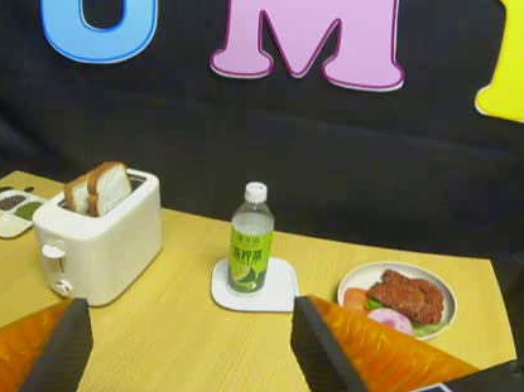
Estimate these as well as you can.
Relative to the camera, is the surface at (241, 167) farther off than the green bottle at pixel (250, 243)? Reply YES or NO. YES.
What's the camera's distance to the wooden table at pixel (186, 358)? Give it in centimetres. I'd say 52.2 cm.
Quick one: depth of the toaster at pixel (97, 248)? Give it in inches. I'd say 21.2 in.
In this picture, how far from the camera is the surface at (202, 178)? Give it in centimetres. Around 87.5 cm.
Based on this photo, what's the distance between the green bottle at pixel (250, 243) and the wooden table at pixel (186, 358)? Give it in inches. Just about 8.2 in.
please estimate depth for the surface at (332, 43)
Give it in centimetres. Approximately 67.8 cm.
